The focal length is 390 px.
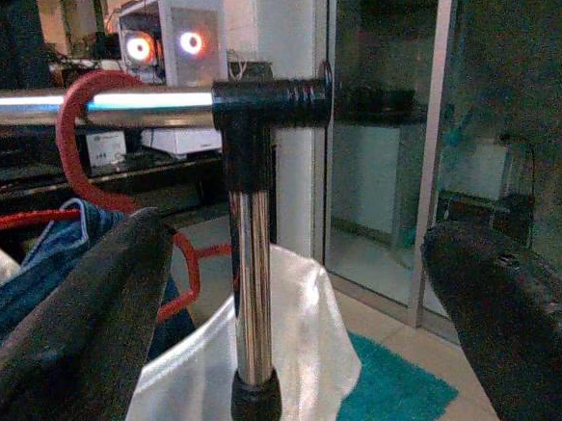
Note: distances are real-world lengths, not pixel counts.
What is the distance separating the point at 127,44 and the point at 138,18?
9.0 centimetres

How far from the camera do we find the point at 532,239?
109.6 centimetres

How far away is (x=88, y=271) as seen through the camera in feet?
0.23

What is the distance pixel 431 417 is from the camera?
1016 millimetres

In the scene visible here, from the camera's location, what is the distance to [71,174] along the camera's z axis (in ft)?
0.55

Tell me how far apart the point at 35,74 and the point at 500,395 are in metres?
1.03

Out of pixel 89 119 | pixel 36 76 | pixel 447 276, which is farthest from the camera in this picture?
pixel 36 76

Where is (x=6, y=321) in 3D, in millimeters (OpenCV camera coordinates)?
(-193, 78, 271)

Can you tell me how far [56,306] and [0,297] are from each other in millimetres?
268

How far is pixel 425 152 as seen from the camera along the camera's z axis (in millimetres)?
1171

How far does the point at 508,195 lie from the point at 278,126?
1123mm

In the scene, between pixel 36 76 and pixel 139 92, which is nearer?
pixel 139 92

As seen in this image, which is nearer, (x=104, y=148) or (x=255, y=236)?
(x=255, y=236)

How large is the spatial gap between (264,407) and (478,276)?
0.20 m

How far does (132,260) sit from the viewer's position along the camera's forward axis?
2.95 inches

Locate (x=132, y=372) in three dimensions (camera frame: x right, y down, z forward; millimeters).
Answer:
(-28, 31, 74)

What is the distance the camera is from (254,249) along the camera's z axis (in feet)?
0.70

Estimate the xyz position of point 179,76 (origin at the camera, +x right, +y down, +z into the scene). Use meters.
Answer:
(-0.276, -0.366, 1.048)

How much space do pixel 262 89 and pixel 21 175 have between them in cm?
91.5

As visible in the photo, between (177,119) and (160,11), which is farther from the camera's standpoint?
(160,11)

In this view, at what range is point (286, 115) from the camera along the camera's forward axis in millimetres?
189

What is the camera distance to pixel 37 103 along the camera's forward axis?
0.609 feet

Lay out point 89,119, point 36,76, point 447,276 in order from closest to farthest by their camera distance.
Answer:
point 447,276
point 89,119
point 36,76
